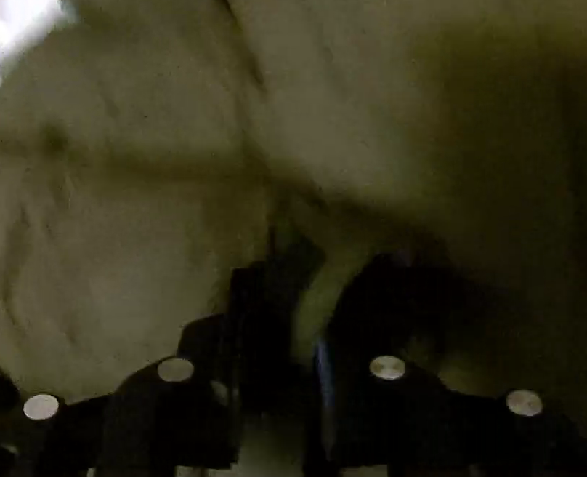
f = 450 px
Input: What's the distance from my viewpoint to the olive puffer jacket near (x=471, y=46)? Report lengths in mm. A rough figure will do. Leave out the unit.
Output: 173
Input: So how far away from us is pixel (x=518, y=86) in this picture? Report lengths in mm. A rough figure will do. Leave out the unit.
Output: 162
Input: What's the spatial distance between the olive puffer jacket near (x=471, y=46) and pixel (x=292, y=94)? Report lengths in mm. A rough figure will do. Leave out the unit.
Output: 88
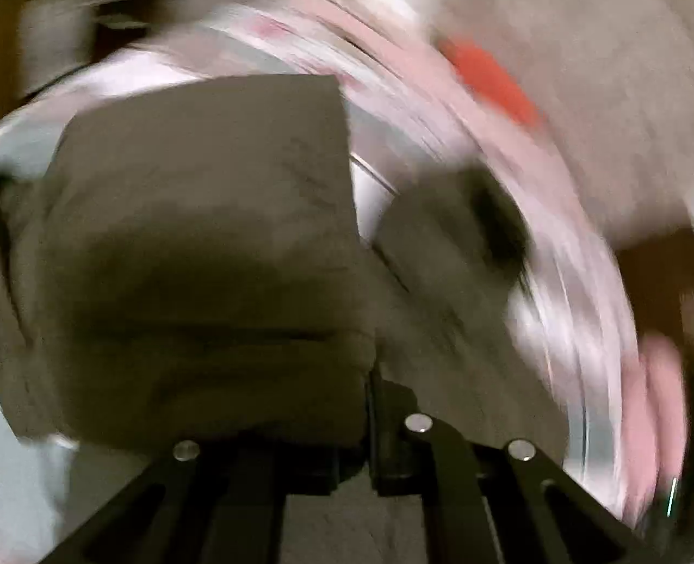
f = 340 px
Input: What's the distance from my viewpoint to pixel (x=611, y=404)? Report lengths in mm. A rough figure will do. Leave out the unit.
Output: 648
Input: So how far away from us is the bedcover near (x=460, y=107) in this picture? Report lengths in mm. A rough figure will do. Leave out the unit.
Output: 936
Input: What's the spatial distance between the bedcover near (x=460, y=107) and pixel (x=406, y=108)? Report lengths in mm. A rough figure will do. Leave out the unit.
Output: 326
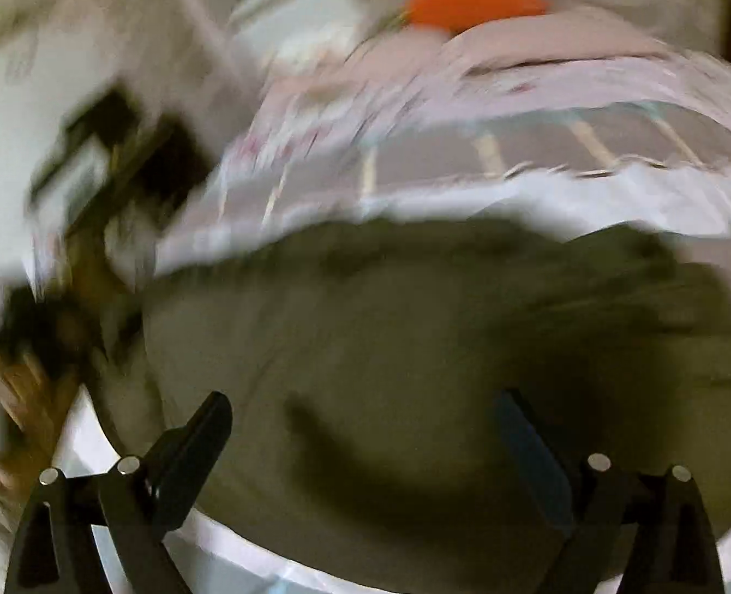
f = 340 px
Input: What's the distance from my viewpoint to pixel (x=150, y=120)? Report lengths in mm. A rough figure will do. Leave out the unit.
Output: 1516
Input: So how far away from us is pixel (x=239, y=95) in this picture? Report lengths in mm. A rough figure will do. Leave out the unit.
Output: 1297
Input: What's the spatial distance between pixel (x=239, y=95) and pixel (x=197, y=95)? Report lengths in mm. A rough figure will do. Leave out the unit.
Output: 208
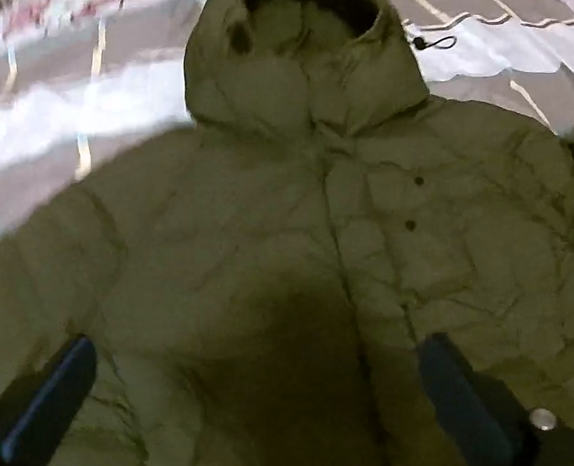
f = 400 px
Input: What's the distance from my viewpoint to the bed near (x=37, y=115)? Report lengths in mm. A rough figure will do. Leave out the unit.
Output: 473
Input: So how far away from us is the olive-green hooded puffer jacket near (x=269, y=251) in this picture? Report lengths in mm. A rough figure will do. Leave out the unit.
Output: 340
Input: What's the spatial distance between pixel (x=410, y=174) and the bed near (x=37, y=115)? Report lengths in mm. A rough figure will do. Leave out the unit.
Output: 504
